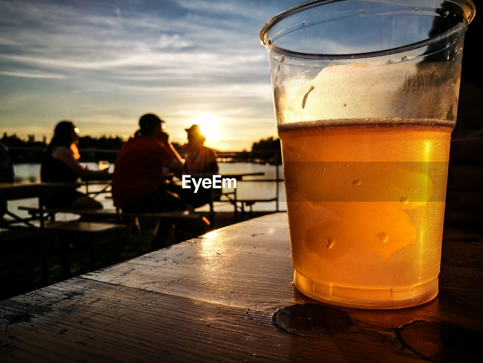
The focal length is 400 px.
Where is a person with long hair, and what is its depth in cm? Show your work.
Position in the image: (67, 169)
Edge pixels: (59, 122), (73, 208)
Size in the image = √((73 − 59)² + (208 − 122)²) = 87 px
Real size ≈ 83.2 cm
Distance from the camera = focal length × real size / size in the image = 400 × 83.2 / 87 = 382.5 cm
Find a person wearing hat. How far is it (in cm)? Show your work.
Position in the image: (146, 170)
Edge pixels: (142, 211), (151, 114)
Size in the image = √((151 − 142)² + (211 − 114)²) = 97 px
Real size ≈ 89.8 cm
Distance from the camera = focal length × real size / size in the image = 400 × 89.8 / 97 = 370.3 cm
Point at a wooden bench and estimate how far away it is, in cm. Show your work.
Position in the image: (124, 214)
Edge pixels: (18, 207), (208, 220)
Size in the image = √((208 − 18)² + (220 − 207)²) = 190 px
Real size ≈ 171.1 cm
Distance from the camera = focal length × real size / size in the image = 400 × 171.1 / 190 = 360.2 cm
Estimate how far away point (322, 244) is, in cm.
110.7
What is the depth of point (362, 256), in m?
1.088
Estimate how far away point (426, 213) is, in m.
1.100
